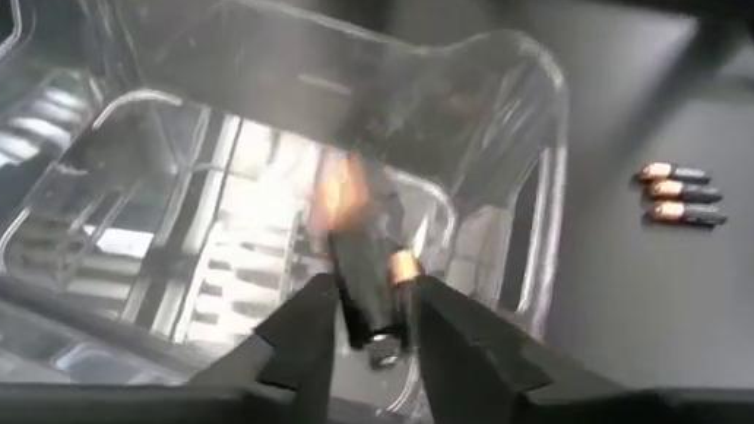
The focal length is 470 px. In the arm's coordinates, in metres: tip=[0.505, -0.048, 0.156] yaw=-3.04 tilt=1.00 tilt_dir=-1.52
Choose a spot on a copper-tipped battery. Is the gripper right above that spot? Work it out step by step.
Copper-tipped battery: pixel (669, 212)
Spot straight below the gripper: (373, 304)
Error right in the picture ≈ 0.224 m
Error up in the picture ≈ 0.139 m
Picture right, in the arm's axes = (cos(yaw), sin(yaw)) = (cos(-3.04), sin(-3.04)) = (-0.995, -0.101)
Picture up, in the arm's axes = (-sin(yaw), cos(yaw)) = (0.101, -0.995)
Move = error right × picture right + error up × picture up = 0.224 × (-0.995, -0.101) + 0.139 × (0.101, -0.995) = (-0.209, -0.161) m
Target = tip + move = (0.505, -0.048) + (-0.209, -0.161) = (0.296, -0.209) m
Length of the move = √((-0.209)² + (-0.161)²) = 0.264 m
Lined up (within 0.02 m)? 0.264 ≥ 0.02, so no
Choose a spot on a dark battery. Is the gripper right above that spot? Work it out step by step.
Dark battery: pixel (656, 170)
Spot straight below the gripper: (373, 304)
Error right in the picture ≈ 0.231 m
Error up in the picture ≈ 0.176 m
Picture right, in the arm's axes = (cos(yaw), sin(yaw)) = (cos(-3.04), sin(-3.04)) = (-0.995, -0.101)
Picture up, in the arm's axes = (-sin(yaw), cos(yaw)) = (0.101, -0.995)
Move = error right × picture right + error up × picture up = 0.231 × (-0.995, -0.101) + 0.176 × (0.101, -0.995) = (-0.212, -0.198) m
Target = tip + move = (0.505, -0.048) + (-0.212, -0.198) = (0.293, -0.246) m
Length of the move = √((-0.212)² + (-0.198)²) = 0.290 m
Lined up (within 0.02 m)? 0.290 ≥ 0.02, so no
